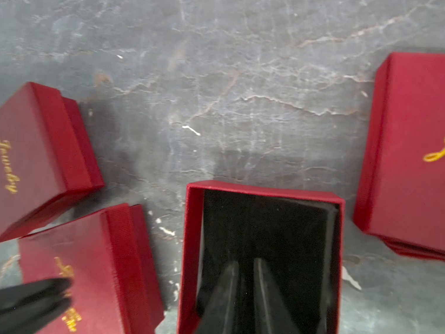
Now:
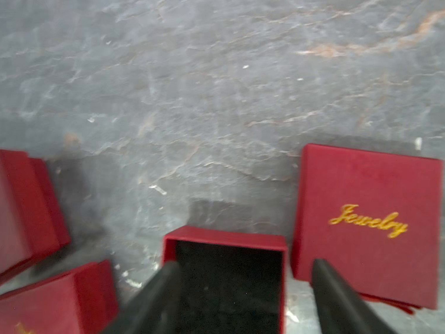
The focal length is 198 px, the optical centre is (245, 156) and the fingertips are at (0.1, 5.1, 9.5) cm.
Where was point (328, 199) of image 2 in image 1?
[423, 126]
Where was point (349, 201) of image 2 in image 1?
out of view
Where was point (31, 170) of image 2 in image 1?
[64, 108]
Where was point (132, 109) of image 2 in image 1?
[161, 40]
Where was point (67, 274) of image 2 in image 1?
[99, 210]
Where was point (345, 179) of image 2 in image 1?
out of view
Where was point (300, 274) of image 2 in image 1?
[373, 229]
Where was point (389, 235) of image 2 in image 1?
out of view
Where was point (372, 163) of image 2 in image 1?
out of view
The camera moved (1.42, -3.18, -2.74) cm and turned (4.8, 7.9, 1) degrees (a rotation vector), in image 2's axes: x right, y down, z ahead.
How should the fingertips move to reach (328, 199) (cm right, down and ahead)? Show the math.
Match in image 1: (423, 126)
Lens distortion: small, but non-square pixels can throw off triangulation
Depth ≈ 13.0 cm
Right of the camera ≈ 5.4 cm
Down from the camera ≈ 2.6 cm
Offset = (right, down, depth) - fingertips = (5.4, 2.6, 13.0) - (0.1, 5.1, 9.5) = (5.3, -2.5, 3.5) cm
Between the fingers? no
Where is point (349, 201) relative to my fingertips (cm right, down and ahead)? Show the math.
Match in image 1: out of view, so can't triangulate
Depth ≈ 12.8 cm
Right of the camera ≈ 6.7 cm
Down from the camera ≈ 2.7 cm
Offset = (right, down, depth) - fingertips = (6.7, 2.7, 12.8) - (0.1, 5.1, 9.5) = (6.6, -2.4, 3.3) cm
Between the fingers? no
